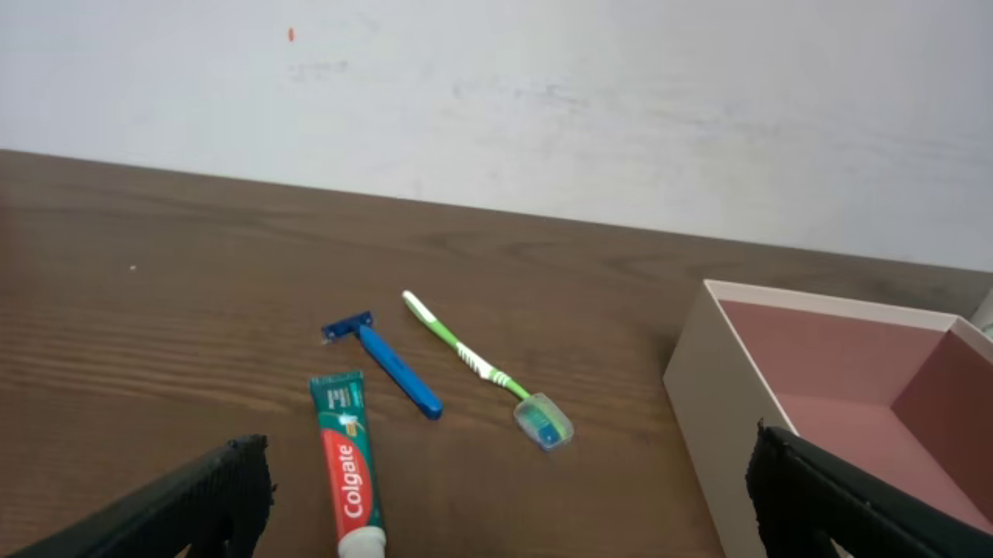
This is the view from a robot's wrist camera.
Suppose a coordinate system puts the toothpaste tube at [335, 389] at a higher x than the green-and-white toothbrush at [543, 420]. Toward which image side, left or right, does x increase?
left
A sideways reach starts at the green-and-white toothbrush at [543, 420] and ends at the toothpaste tube at [335, 389]. Which image direction is that, right or left?
left
